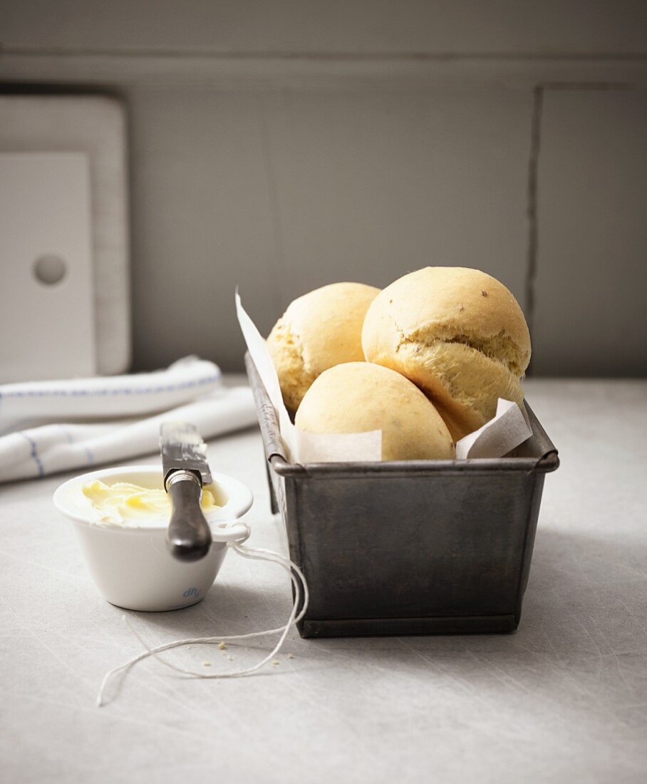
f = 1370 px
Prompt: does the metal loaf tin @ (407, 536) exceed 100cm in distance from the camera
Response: No

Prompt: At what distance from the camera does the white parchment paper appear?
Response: 54.7cm

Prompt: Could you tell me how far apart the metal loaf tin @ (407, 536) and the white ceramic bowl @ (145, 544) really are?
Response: 11.2cm

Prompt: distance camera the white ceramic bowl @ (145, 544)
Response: 57.7cm

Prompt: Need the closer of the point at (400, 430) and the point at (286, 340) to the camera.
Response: The point at (400, 430)

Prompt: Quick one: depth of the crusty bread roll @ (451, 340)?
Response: 59.0cm

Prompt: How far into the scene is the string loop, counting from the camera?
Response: 58.1cm

